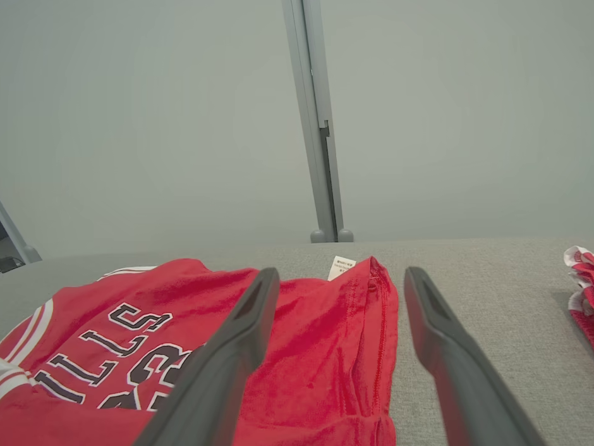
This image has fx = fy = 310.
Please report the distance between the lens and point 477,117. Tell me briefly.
Point 477,117 has a depth from the camera of 61.9 centimeters.
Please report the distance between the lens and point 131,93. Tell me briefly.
Point 131,93 has a depth from the camera of 79.6 centimeters.
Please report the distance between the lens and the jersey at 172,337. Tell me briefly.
The jersey at 172,337 has a depth from the camera of 30.2 centimeters.
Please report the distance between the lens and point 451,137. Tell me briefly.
Point 451,137 has a depth from the camera of 64.8 centimeters.
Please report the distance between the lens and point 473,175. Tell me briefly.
Point 473,175 has a depth from the camera of 66.7 centimeters.
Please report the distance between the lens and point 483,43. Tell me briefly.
Point 483,43 has a depth from the camera of 56.7 centimeters.
